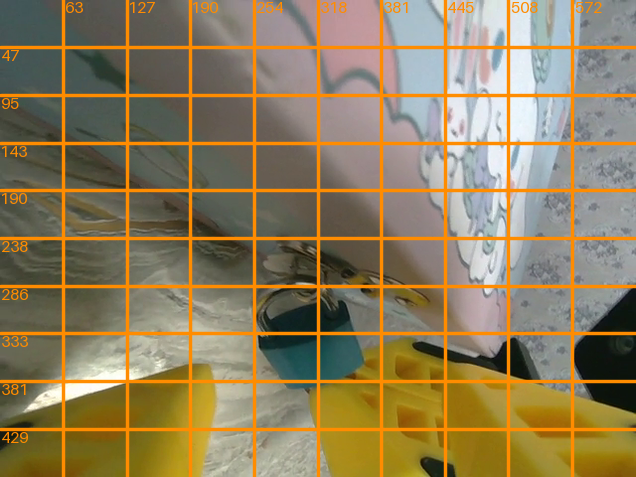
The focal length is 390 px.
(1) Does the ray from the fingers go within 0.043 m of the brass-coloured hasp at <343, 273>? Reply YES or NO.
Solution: YES.
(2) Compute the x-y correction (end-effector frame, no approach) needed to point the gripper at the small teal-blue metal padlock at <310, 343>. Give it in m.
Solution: 0.005 m left, 0.003 m up.
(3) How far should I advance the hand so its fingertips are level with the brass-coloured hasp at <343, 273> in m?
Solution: 0.011 m.
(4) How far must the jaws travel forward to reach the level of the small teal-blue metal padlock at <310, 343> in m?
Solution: 0.012 m.
